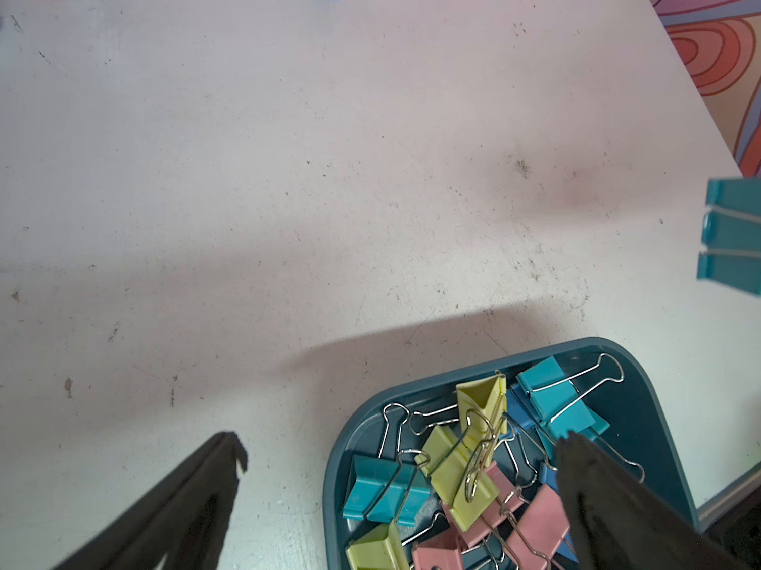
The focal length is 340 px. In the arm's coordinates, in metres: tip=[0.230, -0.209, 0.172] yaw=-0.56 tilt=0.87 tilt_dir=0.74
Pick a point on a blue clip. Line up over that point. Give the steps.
Blue clip: pixel (752, 221)
Where the gripper would land: (326, 419)
Error right in the image ≈ 0.181 m
Error up in the image ≈ 0.088 m
Image right, in the arm's axes = (cos(yaw), sin(yaw)) = (cos(-0.56), sin(-0.56)) = (0.847, -0.531)
Image up, in the arm's axes = (-sin(yaw), cos(yaw)) = (0.531, 0.847)
Move = error right * image right + error up * image up = 0.181 * (0.847, -0.531) + 0.088 * (0.531, 0.847) = (0.200, -0.022) m
Goal = tip + move = (0.230, -0.209) + (0.200, -0.022) = (0.430, -0.231) m
Distance to move = sqrt(0.200^2 + (-0.022)^2) = 0.201 m
Lined up already (within 0.02 m)? 0.201 >= 0.02, so no
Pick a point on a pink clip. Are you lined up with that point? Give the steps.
Pink clip: pixel (540, 533)
Where the gripper would land: (326, 419)
Error right in the image ≈ 0.143 m
Error up in the image ≈ -0.068 m
Image right, in the arm's axes = (cos(yaw), sin(yaw)) = (cos(-0.56), sin(-0.56)) = (0.847, -0.531)
Image up, in the arm's axes = (-sin(yaw), cos(yaw)) = (0.531, 0.847)
Move = error right * image right + error up * image up = 0.143 * (0.847, -0.531) + (-0.068) * (0.531, 0.847) = (0.085, -0.134) m
Goal = tip + move = (0.230, -0.209) + (0.085, -0.134) = (0.315, -0.343) m
Distance to move = sqrt(0.085^2 + (-0.134)^2) = 0.159 m
Lined up (within 0.02 m)? 0.159 >= 0.02, so no
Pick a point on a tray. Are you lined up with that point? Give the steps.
Tray: pixel (624, 402)
Where the gripper would land: (326, 419)
Error right in the image ≈ 0.225 m
Error up in the image ≈ 0.009 m
Image right, in the arm's axes = (cos(yaw), sin(yaw)) = (cos(-0.56), sin(-0.56)) = (0.847, -0.531)
Image up, in the arm's axes = (-sin(yaw), cos(yaw)) = (0.531, 0.847)
Move = error right * image right + error up * image up = 0.225 * (0.847, -0.531) + 0.009 * (0.531, 0.847) = (0.195, -0.112) m
Goal = tip + move = (0.230, -0.209) + (0.195, -0.112) = (0.425, -0.321) m
Distance to move = sqrt(0.195^2 + (-0.112)^2) = 0.225 m
Lined up (within 0.02 m)? 0.225 >= 0.02, so no
